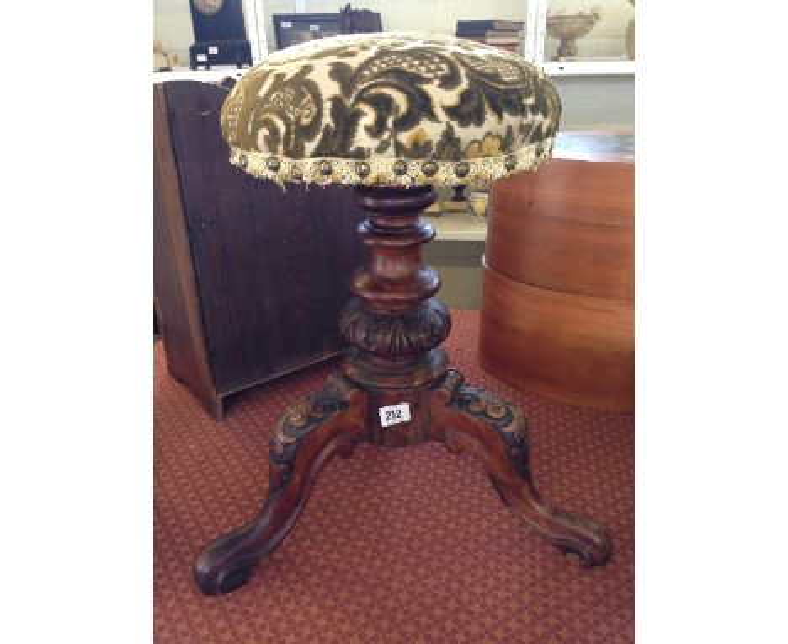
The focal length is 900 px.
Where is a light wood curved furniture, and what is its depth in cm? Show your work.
Position in the image: (564, 275)
Edges: (558, 397), (571, 134)
Size in the image = sqrt((571 - 558)^2 + (397 - 134)^2) = 263 px
Real size ≈ 38.1 cm
Depth = focal length * real size / size in the image = 900 * 38.1 / 263 = 130.4 cm
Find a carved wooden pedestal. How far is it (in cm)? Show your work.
Position in the image: (396, 386)
Edges: (224, 592), (433, 191)
Size in the image = sqrt((433 - 224)^2 + (592 - 191)^2) = 452 px
Real size ≈ 51.0 cm
Depth = focal length * real size / size in the image = 900 * 51.0 / 452 = 101.5 cm
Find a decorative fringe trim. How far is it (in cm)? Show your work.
Position in the image: (391, 167)
Edges: (233, 164), (549, 157)
Size in the image = sqrt((549 - 233)^2 + (164 - 157)^2) = 316 px
Real size ≈ 28.1 cm
Depth = focal length * real size / size in the image = 900 * 28.1 / 316 = 80.0 cm
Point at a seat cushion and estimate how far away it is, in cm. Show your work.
Position in the image: (389, 113)
Edges: (221, 117), (558, 110)
Size in the image = sqrt((558 - 221)^2 + (117 - 110)^2) = 337 px
Real size ≈ 29.8 cm
Depth = focal length * real size / size in the image = 900 * 29.8 / 337 = 79.6 cm
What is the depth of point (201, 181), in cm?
120.4
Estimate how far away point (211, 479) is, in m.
1.21
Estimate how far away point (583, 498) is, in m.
1.16
